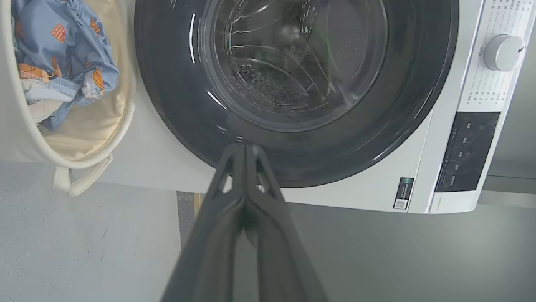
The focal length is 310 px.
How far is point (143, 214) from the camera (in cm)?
112.3
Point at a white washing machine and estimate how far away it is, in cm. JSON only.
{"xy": [411, 166], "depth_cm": 51.8}
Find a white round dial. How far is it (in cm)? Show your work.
Position in the image: (505, 50)
Opposite edges: (501, 70), (507, 34)
Size in the image = √((507 - 501)² + (70 - 34)²) = 36 px
Actual size ≈ 5.1 cm
Depth = focal length × actual size / size in the image = 310 × 5.1 / 36 = 43.9 cm
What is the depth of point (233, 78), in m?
0.541
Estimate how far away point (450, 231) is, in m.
1.214
